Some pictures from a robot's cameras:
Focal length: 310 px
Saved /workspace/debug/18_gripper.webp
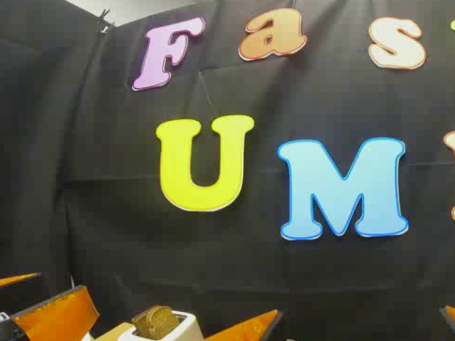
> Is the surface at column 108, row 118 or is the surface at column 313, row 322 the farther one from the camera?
The farther one is the surface at column 108, row 118.
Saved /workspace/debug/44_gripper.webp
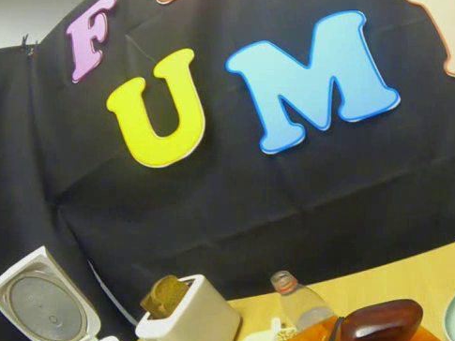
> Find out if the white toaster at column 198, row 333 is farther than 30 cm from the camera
yes
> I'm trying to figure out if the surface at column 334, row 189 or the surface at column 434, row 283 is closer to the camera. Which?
The surface at column 434, row 283 is nearer the lens.
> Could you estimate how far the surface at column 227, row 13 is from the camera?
Somewhere near 72.8 cm.
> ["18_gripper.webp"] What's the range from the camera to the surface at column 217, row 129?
Roughly 94.7 cm.
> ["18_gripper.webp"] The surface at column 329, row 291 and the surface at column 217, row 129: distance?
Roughly 63.6 cm in a straight line.
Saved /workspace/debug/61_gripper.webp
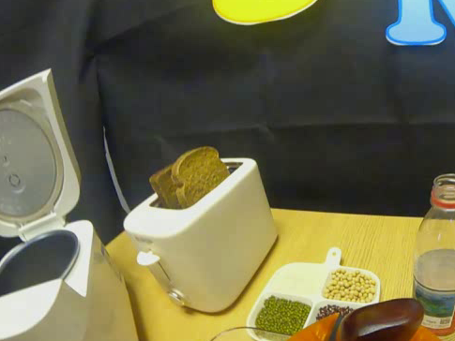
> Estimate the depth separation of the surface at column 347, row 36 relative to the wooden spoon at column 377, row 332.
Approximately 43.0 cm.
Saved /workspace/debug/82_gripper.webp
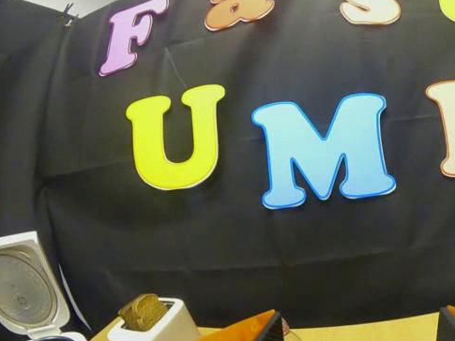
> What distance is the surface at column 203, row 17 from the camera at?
Approximately 91.6 cm.
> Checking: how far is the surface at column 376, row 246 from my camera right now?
That's 67.3 cm.
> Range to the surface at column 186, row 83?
Looks like 90.3 cm.
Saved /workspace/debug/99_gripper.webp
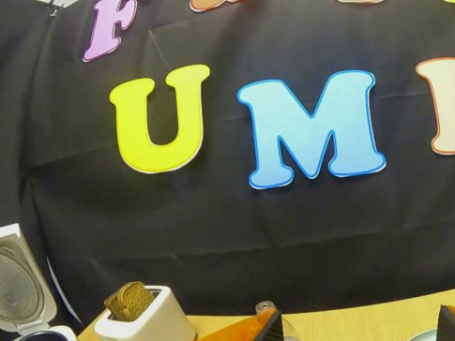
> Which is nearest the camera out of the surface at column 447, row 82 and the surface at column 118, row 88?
The surface at column 447, row 82 sits closer.
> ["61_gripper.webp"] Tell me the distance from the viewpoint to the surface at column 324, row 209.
About 66.4 cm.
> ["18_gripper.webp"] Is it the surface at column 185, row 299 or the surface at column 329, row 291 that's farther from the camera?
The surface at column 185, row 299 lies farther out.
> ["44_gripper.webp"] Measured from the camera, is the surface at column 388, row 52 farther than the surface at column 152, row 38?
no
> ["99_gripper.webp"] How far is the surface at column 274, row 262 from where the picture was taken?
Maybe 75.9 cm.
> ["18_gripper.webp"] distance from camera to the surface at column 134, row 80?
It's about 109.0 cm away.
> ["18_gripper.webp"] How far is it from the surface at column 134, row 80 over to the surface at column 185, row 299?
About 87.6 cm.
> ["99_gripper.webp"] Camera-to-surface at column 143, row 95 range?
The camera is 88.3 cm from the surface at column 143, row 95.
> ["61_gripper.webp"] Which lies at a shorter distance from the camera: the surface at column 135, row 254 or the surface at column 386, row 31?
Looks like the surface at column 386, row 31.
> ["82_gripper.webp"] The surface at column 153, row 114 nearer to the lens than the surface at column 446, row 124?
no
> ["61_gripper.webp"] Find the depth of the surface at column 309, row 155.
Looks like 63.5 cm.
